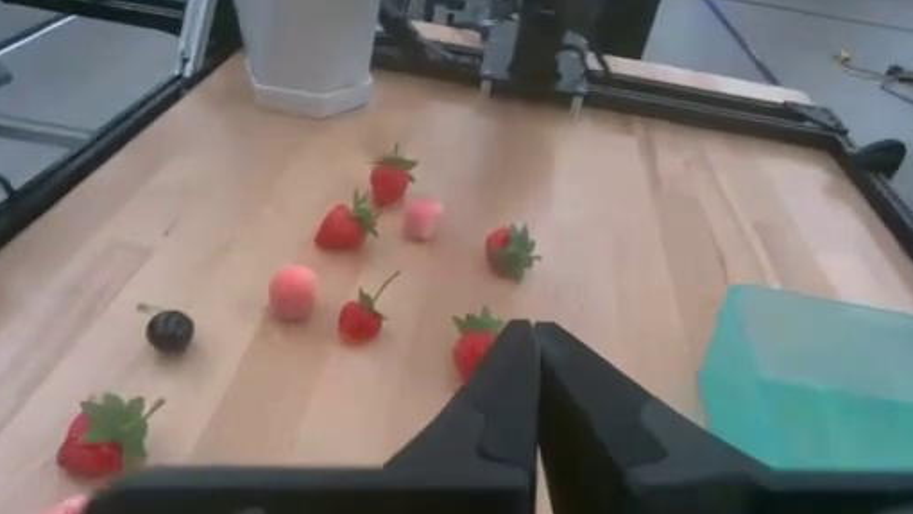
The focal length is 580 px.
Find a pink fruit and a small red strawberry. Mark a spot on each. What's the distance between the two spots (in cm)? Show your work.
Pink fruit: at (296, 280), depth ≈ 36.6 cm
Small red strawberry: at (511, 246), depth ≈ 42.5 cm
Offset across the image ≈ 14.2 cm
Depth offset = 42.5 - 36.6 = 5.9 cm
Distance = √(offset across the image² + depth offset²) = √(14.2² + 5.9²) = 15.4 cm
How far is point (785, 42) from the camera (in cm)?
371.0
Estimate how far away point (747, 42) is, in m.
3.576
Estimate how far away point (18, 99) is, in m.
2.166
